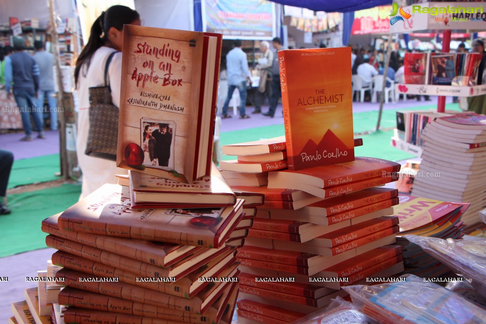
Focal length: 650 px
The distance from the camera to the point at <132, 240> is 1.29 m.
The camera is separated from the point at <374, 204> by 1.64 m.
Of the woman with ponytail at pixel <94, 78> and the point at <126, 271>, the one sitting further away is the woman with ponytail at pixel <94, 78>.
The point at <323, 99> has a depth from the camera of 1.61 m.
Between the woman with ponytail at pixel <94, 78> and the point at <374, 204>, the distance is 1.31 m.
